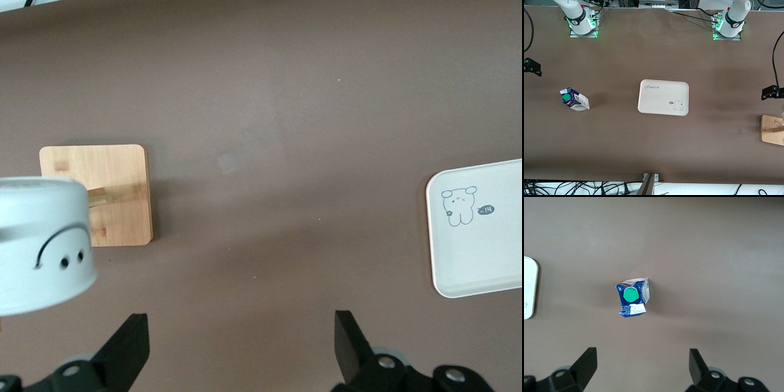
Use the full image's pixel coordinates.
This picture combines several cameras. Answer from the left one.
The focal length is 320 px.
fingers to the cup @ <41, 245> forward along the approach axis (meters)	0.067
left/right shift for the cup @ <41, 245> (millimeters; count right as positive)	-152
